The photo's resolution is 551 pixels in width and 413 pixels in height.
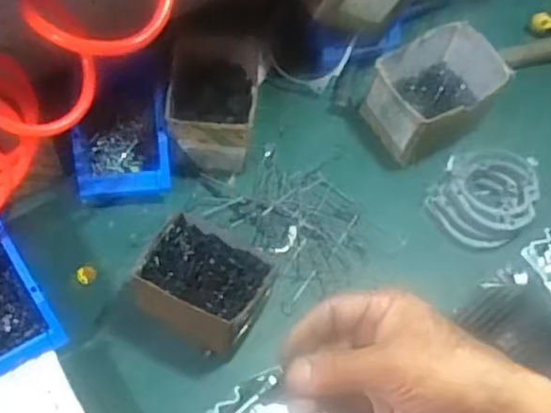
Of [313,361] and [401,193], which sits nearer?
[313,361]

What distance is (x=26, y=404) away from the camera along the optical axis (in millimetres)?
656

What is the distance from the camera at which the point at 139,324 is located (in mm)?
749

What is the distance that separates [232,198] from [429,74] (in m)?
0.325

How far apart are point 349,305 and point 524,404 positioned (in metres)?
0.113

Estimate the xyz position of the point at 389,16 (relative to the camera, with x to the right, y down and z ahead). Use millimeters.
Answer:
(143, -241, 914)

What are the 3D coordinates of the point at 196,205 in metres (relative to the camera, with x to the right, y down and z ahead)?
(-0.104, 0.001, 0.856)

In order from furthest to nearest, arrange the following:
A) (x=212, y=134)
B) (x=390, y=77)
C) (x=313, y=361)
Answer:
1. (x=390, y=77)
2. (x=212, y=134)
3. (x=313, y=361)

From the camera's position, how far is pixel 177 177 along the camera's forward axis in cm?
86.6

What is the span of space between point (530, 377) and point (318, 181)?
0.545 m

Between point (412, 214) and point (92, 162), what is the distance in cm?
42.2

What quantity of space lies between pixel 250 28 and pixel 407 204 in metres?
0.309

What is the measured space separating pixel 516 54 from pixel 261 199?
0.454 metres

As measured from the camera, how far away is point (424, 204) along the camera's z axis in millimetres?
885

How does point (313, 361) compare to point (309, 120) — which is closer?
point (313, 361)

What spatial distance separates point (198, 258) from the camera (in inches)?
29.10

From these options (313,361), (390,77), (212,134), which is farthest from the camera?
(390,77)

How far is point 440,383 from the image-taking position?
36.3cm

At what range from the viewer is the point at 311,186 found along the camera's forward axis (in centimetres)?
88.1

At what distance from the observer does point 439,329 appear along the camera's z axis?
0.385 metres

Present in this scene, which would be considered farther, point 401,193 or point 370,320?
point 401,193

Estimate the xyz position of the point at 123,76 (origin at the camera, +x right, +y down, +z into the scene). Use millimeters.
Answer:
(-208, -174, 906)

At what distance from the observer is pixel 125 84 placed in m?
0.908
